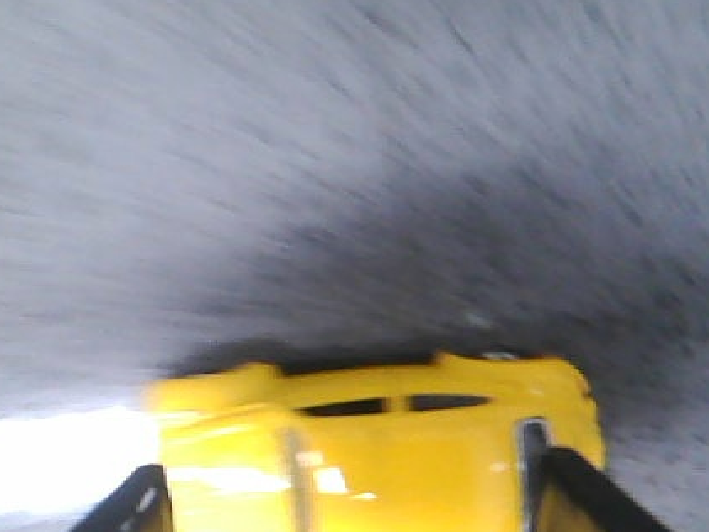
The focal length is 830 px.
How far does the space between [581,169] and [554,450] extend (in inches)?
4.02

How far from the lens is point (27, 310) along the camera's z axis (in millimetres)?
204

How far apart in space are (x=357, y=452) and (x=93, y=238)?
86 mm

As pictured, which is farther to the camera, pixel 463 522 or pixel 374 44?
pixel 374 44

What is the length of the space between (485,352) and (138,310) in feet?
0.28

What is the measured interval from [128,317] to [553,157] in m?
0.11

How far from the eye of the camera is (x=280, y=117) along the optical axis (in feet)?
0.66

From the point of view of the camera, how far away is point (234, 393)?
176 mm

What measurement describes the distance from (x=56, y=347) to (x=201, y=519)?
2.50 inches

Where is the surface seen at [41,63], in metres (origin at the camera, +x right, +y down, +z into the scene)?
(-0.074, -0.048, 0.199)

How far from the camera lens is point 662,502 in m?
0.21

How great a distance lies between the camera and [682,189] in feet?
0.66

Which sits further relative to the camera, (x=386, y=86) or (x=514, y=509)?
(x=386, y=86)

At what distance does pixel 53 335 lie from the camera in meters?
0.20

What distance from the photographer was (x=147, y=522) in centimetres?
9.6

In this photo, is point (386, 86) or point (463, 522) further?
point (386, 86)

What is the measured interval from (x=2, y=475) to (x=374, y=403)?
0.328 feet

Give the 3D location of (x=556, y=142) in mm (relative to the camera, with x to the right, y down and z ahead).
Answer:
(49, -30, 201)

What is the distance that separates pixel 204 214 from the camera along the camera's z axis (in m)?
0.20

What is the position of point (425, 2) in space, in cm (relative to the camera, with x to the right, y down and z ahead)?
(1.7, -6.2, 19.8)

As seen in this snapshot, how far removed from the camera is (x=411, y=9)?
19.8 centimetres
